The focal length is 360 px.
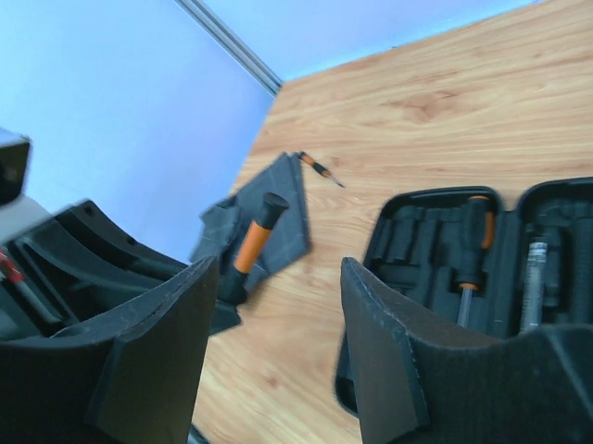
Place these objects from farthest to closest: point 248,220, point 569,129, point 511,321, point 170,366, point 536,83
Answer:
point 248,220, point 536,83, point 569,129, point 511,321, point 170,366

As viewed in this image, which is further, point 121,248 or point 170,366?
point 121,248

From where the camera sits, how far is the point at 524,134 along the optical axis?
402mm

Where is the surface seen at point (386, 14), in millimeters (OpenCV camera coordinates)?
(158, -350, 608)

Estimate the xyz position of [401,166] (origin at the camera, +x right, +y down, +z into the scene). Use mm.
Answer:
(150, -73, 502)

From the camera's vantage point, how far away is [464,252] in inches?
13.98

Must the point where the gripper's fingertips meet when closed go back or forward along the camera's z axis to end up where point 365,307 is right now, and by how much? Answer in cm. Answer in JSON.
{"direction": "back", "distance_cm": 4.6}

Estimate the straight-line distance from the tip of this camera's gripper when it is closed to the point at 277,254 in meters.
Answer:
0.43

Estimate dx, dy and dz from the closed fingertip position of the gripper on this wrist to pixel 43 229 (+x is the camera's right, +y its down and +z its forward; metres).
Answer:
(-0.126, -0.014, 0.039)

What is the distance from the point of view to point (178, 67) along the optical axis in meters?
0.76

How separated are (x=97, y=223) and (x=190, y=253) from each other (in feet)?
1.92

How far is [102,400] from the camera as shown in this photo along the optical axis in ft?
0.20

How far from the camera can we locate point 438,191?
40.5 cm

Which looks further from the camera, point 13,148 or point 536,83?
point 536,83

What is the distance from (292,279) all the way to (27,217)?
0.38m

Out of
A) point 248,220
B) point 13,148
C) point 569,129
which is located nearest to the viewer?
point 13,148

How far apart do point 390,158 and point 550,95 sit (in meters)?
0.20

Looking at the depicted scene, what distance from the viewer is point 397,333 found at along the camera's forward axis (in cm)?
7.4

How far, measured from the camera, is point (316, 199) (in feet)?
1.95

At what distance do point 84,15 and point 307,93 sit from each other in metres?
0.44

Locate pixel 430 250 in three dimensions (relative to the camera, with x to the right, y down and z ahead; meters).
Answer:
(0.146, 0.033, 0.386)

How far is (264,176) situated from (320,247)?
0.773ft

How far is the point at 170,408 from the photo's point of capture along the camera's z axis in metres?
0.10

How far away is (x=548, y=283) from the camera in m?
0.30

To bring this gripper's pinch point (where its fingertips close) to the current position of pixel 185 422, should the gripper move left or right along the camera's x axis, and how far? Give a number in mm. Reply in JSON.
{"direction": "left", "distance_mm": 26}

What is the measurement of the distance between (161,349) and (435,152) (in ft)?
1.51

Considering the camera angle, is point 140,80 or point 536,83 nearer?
point 536,83
